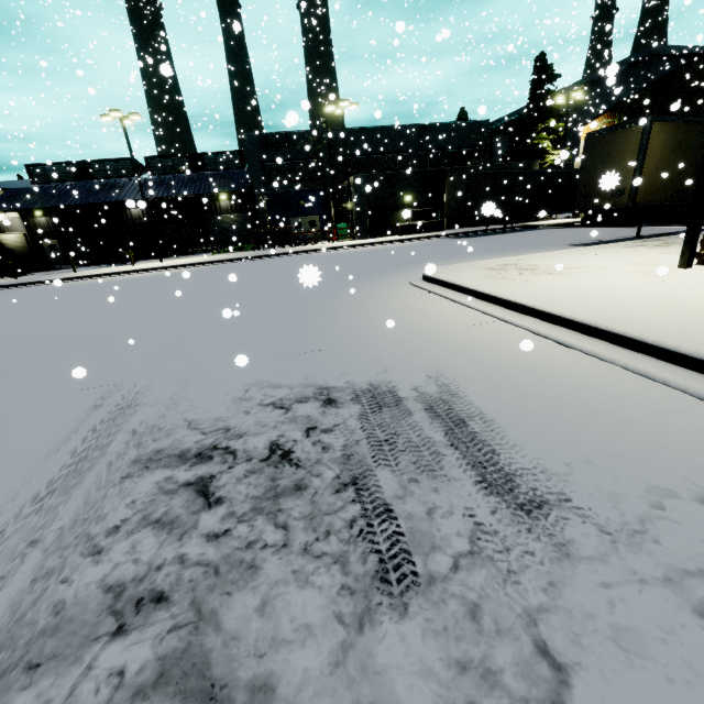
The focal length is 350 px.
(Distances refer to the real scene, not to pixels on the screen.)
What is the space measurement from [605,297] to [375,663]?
267 inches

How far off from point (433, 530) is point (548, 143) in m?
41.0

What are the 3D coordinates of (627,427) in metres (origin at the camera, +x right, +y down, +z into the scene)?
(2.47, 0.68, 3.16)

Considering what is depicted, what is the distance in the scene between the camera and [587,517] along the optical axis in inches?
91.4

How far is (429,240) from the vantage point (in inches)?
1016

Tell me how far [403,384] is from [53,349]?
7.78 m

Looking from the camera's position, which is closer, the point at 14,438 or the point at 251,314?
the point at 14,438

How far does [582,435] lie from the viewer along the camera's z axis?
3.12 m

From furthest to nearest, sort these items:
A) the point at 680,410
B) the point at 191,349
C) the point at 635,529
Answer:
the point at 191,349
the point at 680,410
the point at 635,529

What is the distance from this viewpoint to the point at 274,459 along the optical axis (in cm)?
321

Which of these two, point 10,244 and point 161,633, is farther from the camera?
point 10,244

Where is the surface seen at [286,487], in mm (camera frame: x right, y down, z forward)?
(-530, 1101, 2852)

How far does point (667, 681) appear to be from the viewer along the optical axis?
1.51 m

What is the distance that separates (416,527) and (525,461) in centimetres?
114

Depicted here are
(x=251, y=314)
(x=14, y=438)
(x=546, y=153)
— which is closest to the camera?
(x=14, y=438)

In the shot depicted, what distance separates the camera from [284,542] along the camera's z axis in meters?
2.37

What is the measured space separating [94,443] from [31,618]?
2.04 metres

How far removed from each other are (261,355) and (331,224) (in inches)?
1280

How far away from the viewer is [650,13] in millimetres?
43188

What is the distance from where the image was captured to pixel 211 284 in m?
14.9

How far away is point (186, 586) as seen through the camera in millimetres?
2131

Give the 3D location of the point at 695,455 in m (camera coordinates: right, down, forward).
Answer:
(2.69, 0.81, 2.76)

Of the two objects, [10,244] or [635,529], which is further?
[10,244]
